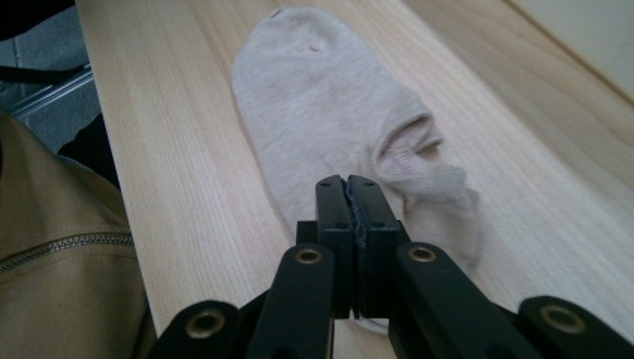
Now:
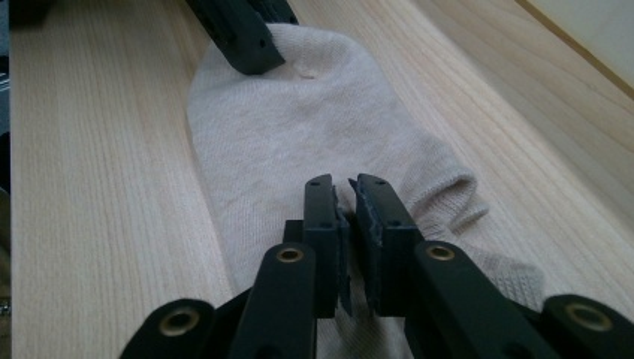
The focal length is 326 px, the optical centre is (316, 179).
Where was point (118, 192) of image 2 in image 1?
[183, 151]
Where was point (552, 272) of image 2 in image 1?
[480, 171]
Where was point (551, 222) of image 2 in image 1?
[481, 137]
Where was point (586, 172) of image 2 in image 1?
[511, 100]
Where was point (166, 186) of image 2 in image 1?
[214, 143]
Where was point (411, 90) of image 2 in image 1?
[383, 55]
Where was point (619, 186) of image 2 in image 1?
[533, 107]
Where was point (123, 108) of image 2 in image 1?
[176, 94]
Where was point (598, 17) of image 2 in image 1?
out of view
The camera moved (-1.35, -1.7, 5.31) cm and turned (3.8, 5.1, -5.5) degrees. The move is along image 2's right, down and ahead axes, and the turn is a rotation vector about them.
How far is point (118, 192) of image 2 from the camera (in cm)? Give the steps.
Same point in image 1: (183, 151)
Lens distortion: small
Without the rotation = (183, 151) rotated by (-3.8, -5.1, 5.5) degrees = (151, 157)
Disparity in y = 157 − 192 = -35 px
Pixels from centre = 157 − 179 = -22 px
Depth = (focal length × move down − pixels from centre × move ahead) ÷ disparity = (326 × (-1.7) − (-22) × 5.31) ÷ (-35) = (-554.2 − (-116.82)) ÷ (-35) = -437.38 ÷ (-35) = 12.5 cm
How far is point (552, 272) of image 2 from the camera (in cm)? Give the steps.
Same point in image 1: (480, 171)
Lens distortion: small
Without the rotation = (480, 171) rotated by (-3.8, -5.1, 5.5) degrees = (444, 206)
Disparity in x = 444 − 552 = -108 px
Pixels from centre = 444 − 316 = 128 px
Depth = (focal length × move right − pixels from centre × move ahead) ÷ disparity = (326 × (-1.35) − 128 × 5.31) ÷ (-108) = (-440.1 − 679.68) ÷ (-108) = -1119.78 ÷ (-108) = 10.4 cm
